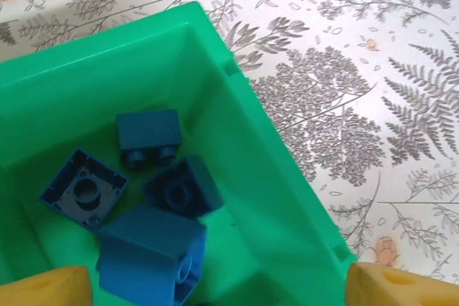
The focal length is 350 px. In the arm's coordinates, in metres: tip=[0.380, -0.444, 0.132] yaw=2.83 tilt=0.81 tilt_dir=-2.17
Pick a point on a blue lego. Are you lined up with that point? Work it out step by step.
Blue lego: at (150, 264)
Where the gripper would land, going straight down: (181, 275)
Offset right in the picture ≈ -0.012 m
Offset up in the picture ≈ 0.005 m
Picture right, in the arm's axes = (cos(yaw), sin(yaw)) = (cos(2.83), sin(2.83)) = (-0.952, 0.307)
Picture up, in the arm's axes = (-sin(yaw), cos(yaw)) = (-0.307, -0.952)
Move = offset right × picture right + offset up × picture up = -0.012 × (-0.952, 0.307) + 0.005 × (-0.307, -0.952) = (0.010, -0.008) m
Goal = tip + move = (0.380, -0.444) + (0.010, -0.008) = (0.390, -0.452) m
Length of the move = √(0.010² + (-0.008)²) = 0.013 m
Lined up (within 0.02 m)? 0.013 < 0.02, so yes
